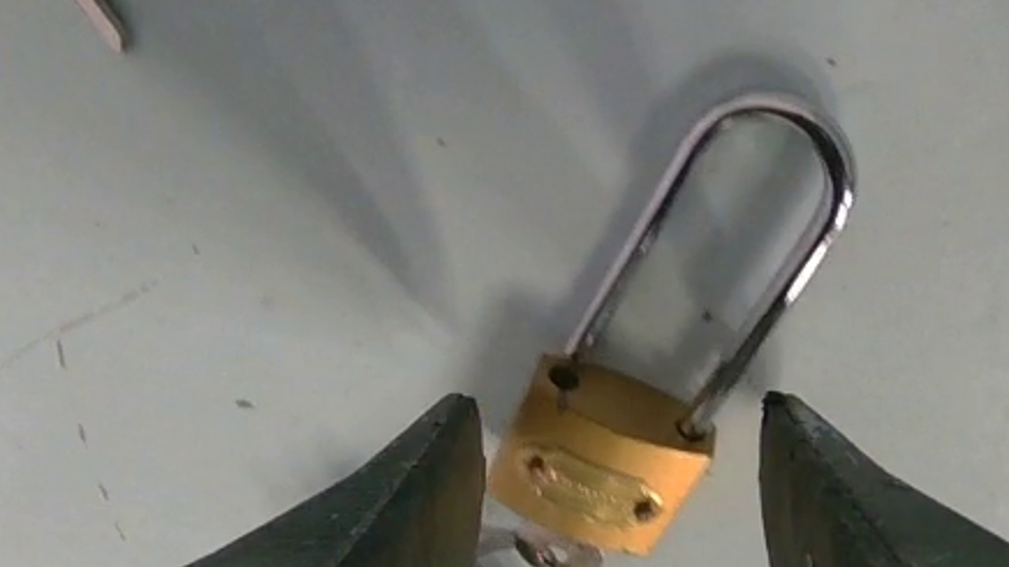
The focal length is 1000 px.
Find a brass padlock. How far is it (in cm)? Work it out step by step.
Position in the image: (607, 445)
Edge pixels: (607, 278), (750, 358)
Apparent size = sqrt((750 - 607)**2 + (358 - 278)**2) = 164 px
Physical size ~ 2.4 cm
Depth = focal length * physical size / apparent size = 1000 * 2.4 / 164 = 14.6 cm
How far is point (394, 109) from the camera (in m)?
0.139
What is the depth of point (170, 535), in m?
0.202
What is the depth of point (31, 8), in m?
0.141
